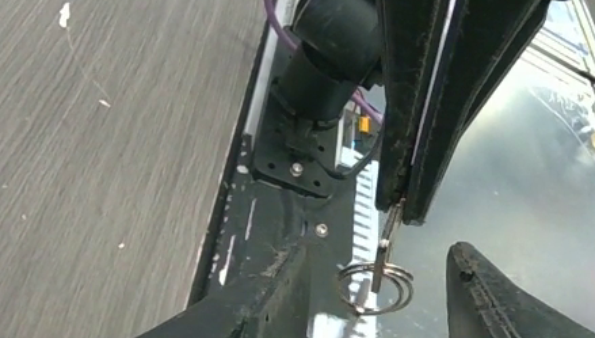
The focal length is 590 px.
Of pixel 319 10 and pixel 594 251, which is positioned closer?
pixel 319 10

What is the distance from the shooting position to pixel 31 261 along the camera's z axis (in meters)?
0.363

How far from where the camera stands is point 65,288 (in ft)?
1.185

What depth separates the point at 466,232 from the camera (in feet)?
1.771

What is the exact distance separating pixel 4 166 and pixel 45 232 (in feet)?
0.171

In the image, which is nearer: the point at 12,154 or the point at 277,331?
the point at 277,331

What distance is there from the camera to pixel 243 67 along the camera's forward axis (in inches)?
21.47

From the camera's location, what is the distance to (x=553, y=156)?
2.290 ft

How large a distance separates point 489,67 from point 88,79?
0.389m

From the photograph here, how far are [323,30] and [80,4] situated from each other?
0.208m

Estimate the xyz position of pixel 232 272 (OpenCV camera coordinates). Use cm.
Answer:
(-4.3, 7.1, 41.2)

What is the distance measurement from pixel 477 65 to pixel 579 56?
0.926 meters

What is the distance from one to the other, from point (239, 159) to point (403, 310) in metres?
0.175

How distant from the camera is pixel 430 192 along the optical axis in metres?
0.147

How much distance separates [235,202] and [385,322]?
144mm

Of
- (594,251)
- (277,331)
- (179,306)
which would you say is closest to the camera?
(277,331)

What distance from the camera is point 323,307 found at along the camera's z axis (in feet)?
1.384

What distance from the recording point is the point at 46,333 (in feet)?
1.121

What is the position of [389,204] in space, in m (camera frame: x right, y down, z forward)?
(0.025, 0.009, 0.154)

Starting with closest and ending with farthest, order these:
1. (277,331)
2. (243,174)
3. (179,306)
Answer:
(277,331), (179,306), (243,174)

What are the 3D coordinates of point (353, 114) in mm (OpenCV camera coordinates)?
(55, -53, 570)

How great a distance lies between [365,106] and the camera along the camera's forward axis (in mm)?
572

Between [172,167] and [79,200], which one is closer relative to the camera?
[79,200]
